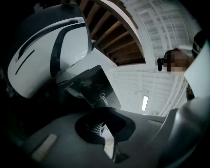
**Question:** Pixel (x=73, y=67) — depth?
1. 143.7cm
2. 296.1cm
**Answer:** 1. 143.7cm

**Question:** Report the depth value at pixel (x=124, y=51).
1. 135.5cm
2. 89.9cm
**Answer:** 1. 135.5cm

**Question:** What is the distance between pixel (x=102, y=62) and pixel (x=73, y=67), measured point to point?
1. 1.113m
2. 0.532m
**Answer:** 1. 1.113m

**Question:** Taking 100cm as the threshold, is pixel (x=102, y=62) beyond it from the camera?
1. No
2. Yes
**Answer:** 2. Yes

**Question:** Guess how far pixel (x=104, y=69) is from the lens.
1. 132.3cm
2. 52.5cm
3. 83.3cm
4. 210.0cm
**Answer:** 4. 210.0cm

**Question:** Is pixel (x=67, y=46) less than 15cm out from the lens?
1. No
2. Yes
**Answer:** 1. No

